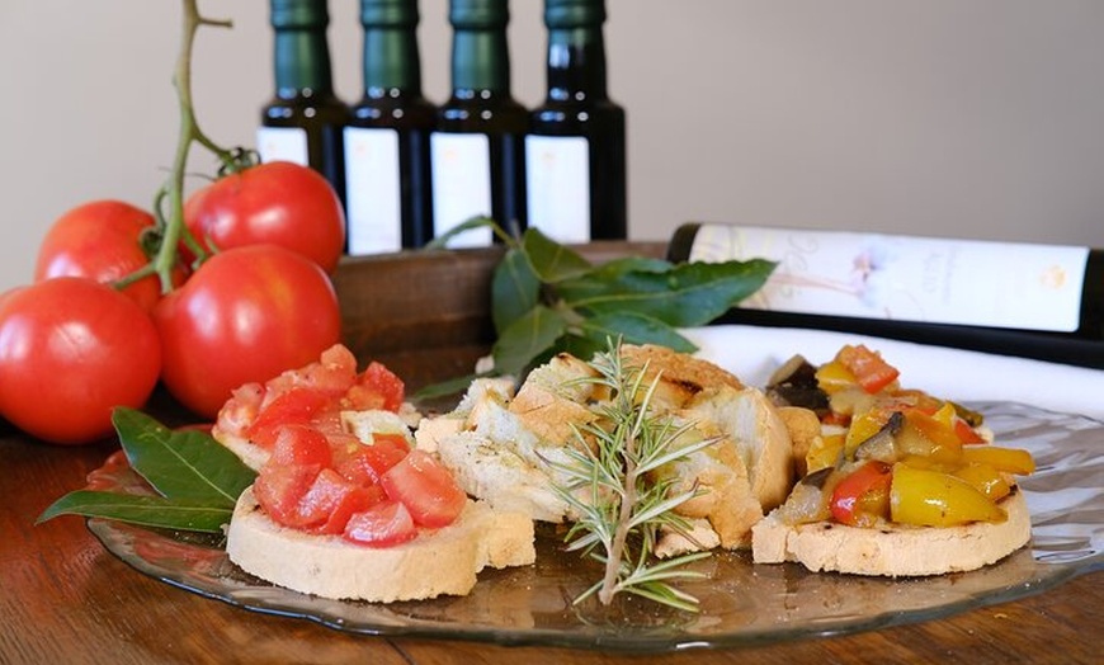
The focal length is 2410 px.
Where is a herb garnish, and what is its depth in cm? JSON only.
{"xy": [595, 301], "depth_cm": 112.3}
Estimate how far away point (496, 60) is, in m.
1.349
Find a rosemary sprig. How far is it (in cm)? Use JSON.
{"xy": [627, 489], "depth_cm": 75.3}
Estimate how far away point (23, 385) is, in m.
0.965
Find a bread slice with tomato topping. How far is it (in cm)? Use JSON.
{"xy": [353, 491], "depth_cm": 77.5}
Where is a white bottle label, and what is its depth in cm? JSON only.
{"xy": [906, 278], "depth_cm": 106.9}
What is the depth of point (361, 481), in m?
0.785
